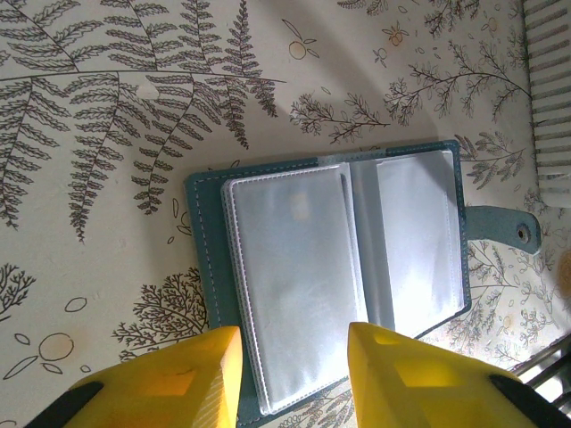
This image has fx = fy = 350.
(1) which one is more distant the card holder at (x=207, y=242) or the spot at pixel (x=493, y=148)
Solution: the spot at pixel (x=493, y=148)
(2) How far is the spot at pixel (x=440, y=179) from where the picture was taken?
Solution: 18.8 centimeters
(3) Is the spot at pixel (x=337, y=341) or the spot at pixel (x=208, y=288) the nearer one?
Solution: the spot at pixel (x=208, y=288)
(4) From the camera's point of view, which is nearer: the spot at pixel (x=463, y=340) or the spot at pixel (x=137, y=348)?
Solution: the spot at pixel (x=137, y=348)
